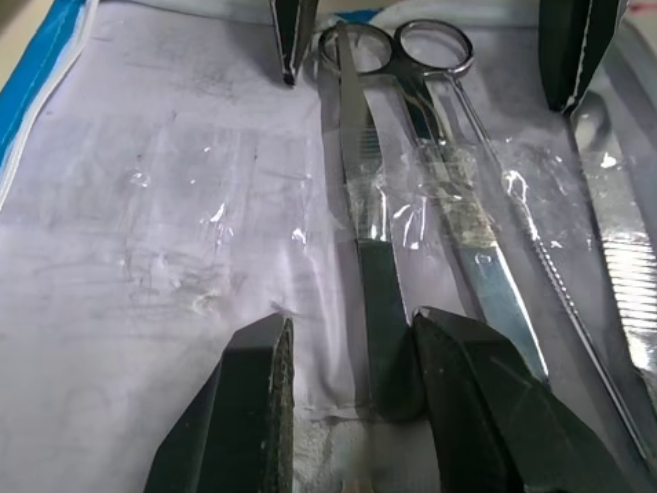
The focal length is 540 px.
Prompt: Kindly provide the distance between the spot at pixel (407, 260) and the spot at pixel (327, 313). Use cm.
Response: ~2.1 centimeters.

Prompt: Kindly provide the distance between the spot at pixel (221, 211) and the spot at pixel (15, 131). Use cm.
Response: ~5.9 centimeters.

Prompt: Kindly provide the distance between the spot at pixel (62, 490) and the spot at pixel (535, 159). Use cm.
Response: ~12.0 centimeters.

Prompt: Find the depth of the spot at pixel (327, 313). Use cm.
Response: ~10.4 centimeters.

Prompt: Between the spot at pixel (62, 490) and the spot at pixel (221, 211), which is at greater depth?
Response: The spot at pixel (221, 211).

